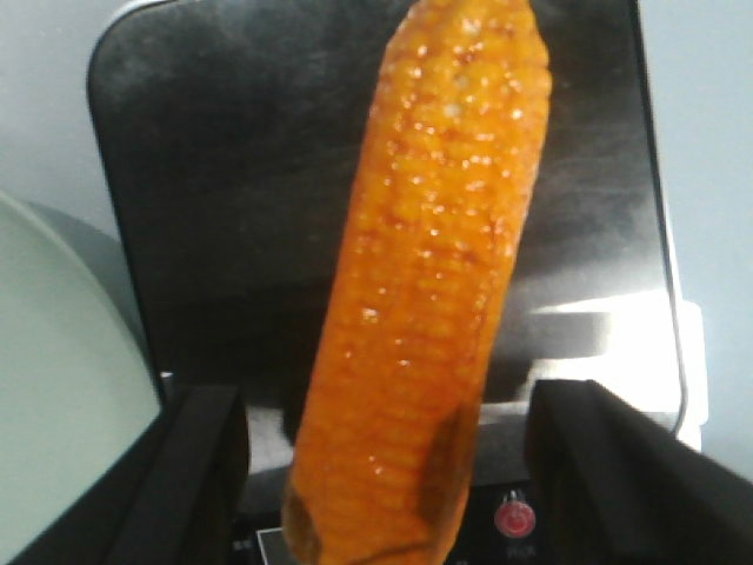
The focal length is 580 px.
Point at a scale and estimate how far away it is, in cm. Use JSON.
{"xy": [231, 102], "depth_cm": 14.4}
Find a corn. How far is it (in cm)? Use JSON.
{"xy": [455, 128], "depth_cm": 10.3}
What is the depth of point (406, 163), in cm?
10.5
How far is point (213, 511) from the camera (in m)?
0.09
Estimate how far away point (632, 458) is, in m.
0.09
